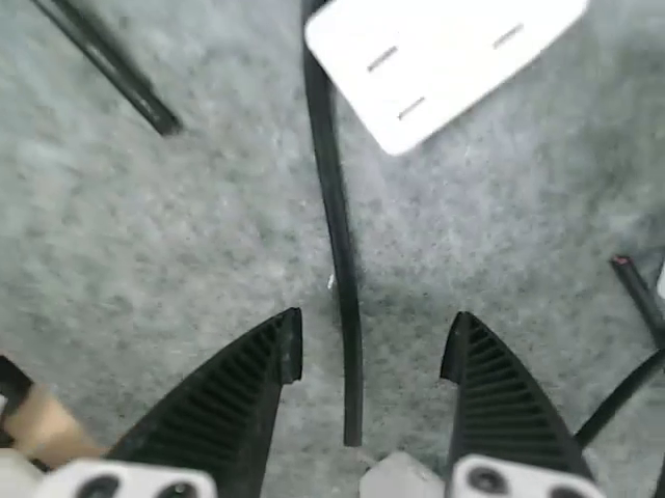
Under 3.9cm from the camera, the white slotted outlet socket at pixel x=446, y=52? No
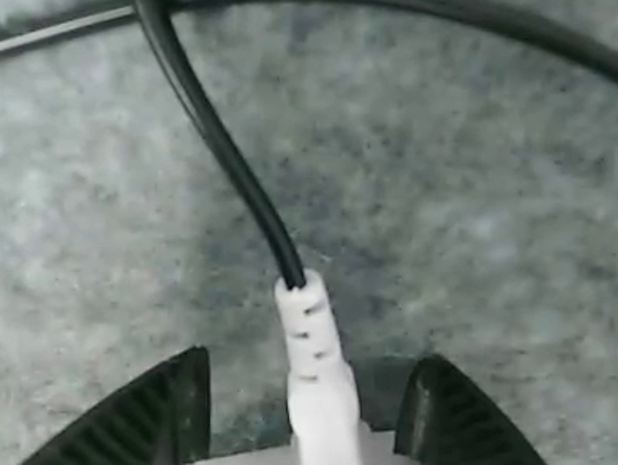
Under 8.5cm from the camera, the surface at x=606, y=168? No
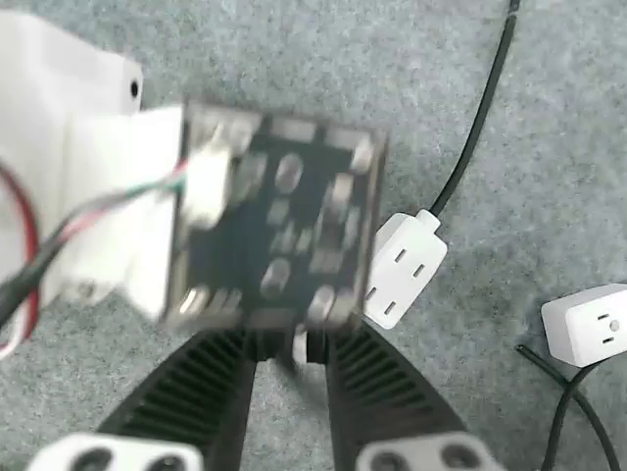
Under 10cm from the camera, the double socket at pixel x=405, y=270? No
